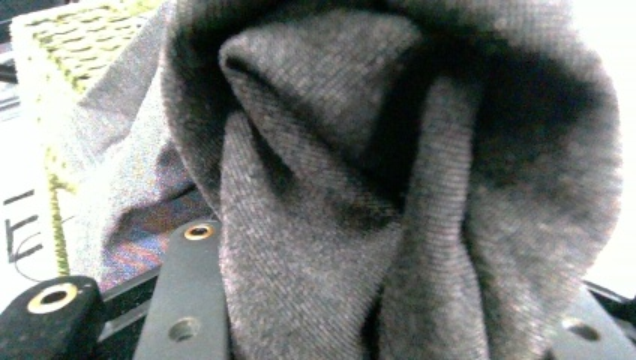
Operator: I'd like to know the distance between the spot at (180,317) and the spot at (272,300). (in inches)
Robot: 0.7 in
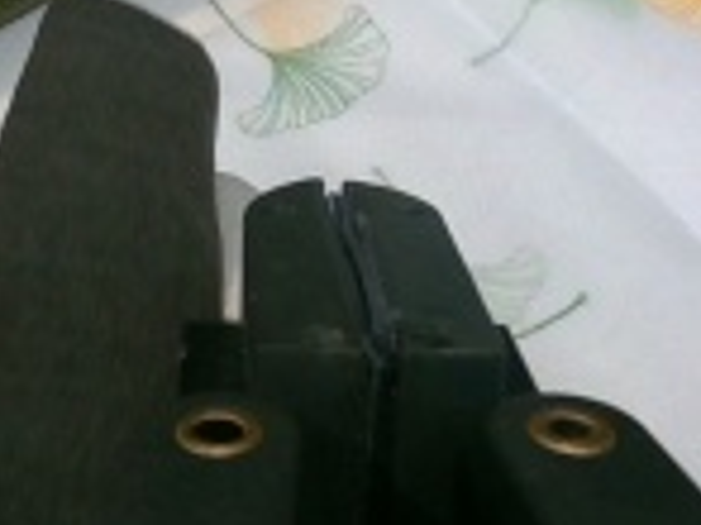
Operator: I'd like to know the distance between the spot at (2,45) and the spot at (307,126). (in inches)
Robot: 4.2 in
